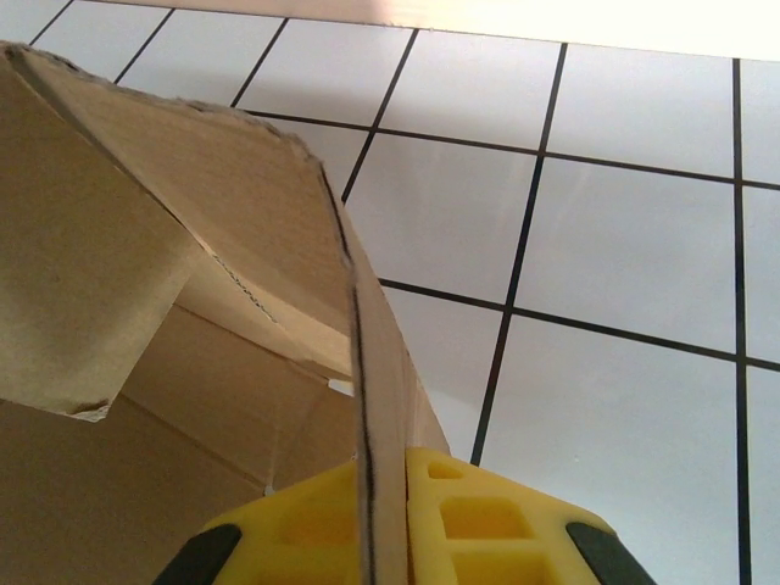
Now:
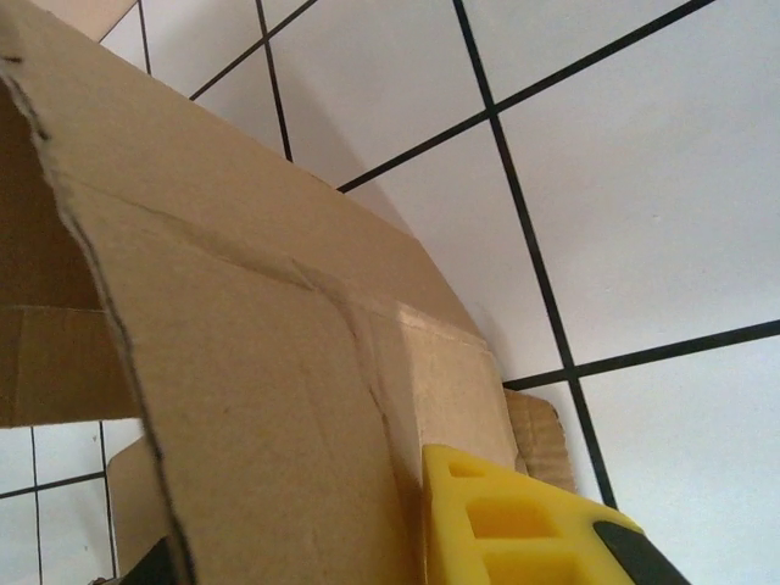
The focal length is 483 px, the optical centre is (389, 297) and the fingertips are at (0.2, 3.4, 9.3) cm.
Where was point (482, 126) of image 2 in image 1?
[495, 313]
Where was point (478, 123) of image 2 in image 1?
[494, 309]
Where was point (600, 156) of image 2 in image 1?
[562, 391]
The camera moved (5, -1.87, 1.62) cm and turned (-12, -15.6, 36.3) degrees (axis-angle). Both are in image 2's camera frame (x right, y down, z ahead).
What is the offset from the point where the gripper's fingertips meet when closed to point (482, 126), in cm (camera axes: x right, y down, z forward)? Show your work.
In image 1: (495, 313)
Lens distortion: small
Corrected for the turn = (495, 313) rotated by (12, 15.6, -36.3) degrees = (595, 94)
Disparity in x = 595 - 482 = 113 px
Pixels from centre = 595 - 389 = 206 px
Depth = (focal length * move right - pixels from centre * move ahead) / disparity = (483 * 5 - 206 * 1.62) / 113 = (2415 - 333.72) / 113 = 2081.28 / 113 = 18.4 cm
Right of the camera = (x - centre x) * depth / focal length = (482 - 389) * 18.4 / 483 = 3.5 cm
Down from the camera = (y - centre y) * depth / focal length = (126 - 297) * 18.4 / 483 = -6.5 cm
Offset = (right, down, depth) - fingertips = (3.5, -6.5, 18.4) - (0.2, 3.4, 9.3) = (3.3, -9.9, 9.1) cm
Between the fingers? no
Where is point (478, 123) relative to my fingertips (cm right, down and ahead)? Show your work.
In image 1: (494, 309)
Lens distortion: small
Corrected for the turn = (494, 309) rotated by (12, 15.6, -36.3) degrees = (592, 91)
Disparity in x = 592 - 478 = 114 px
Pixels from centre = 592 - 389 = 203 px
Depth = (focal length * move right - pixels from centre * move ahead) / disparity = (483 * 5 - 203 * 1.62) / 114 = (2415 - 328.86) / 114 = 2086.14 / 114 = 18.3 cm
Right of the camera = (x - centre x) * depth / focal length = (478 - 389) * 18.3 / 483 = 3.4 cm
Down from the camera = (y - centre y) * depth / focal length = (123 - 297) * 18.3 / 483 = -6.6 cm
Offset = (right, down, depth) - fingertips = (3.4, -6.6, 18.3) - (0.2, 3.4, 9.3) = (3.2, -10.0, 9.0) cm
Between the fingers? no
